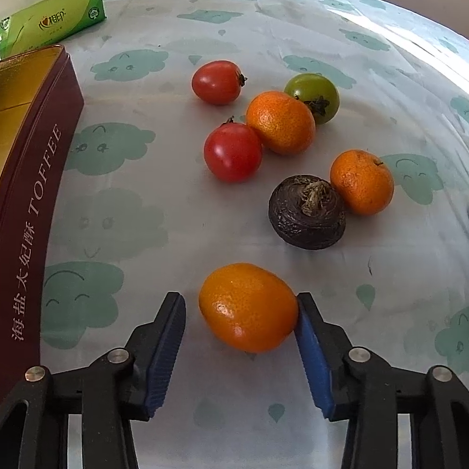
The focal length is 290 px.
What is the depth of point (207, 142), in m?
0.15
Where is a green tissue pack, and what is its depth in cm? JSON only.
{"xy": [69, 5], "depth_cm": 20.1}
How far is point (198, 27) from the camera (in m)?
0.24
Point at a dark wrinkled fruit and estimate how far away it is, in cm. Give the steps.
Position in the image: (306, 210)
Opposite edges: (268, 212), (344, 212)
Apparent size = 344 - 268 = 76 px
Real size ≈ 3.7 cm
Distance = focal length · real size / apparent size = 290 · 3.7 / 76 = 14.1 cm
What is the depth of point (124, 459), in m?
0.04
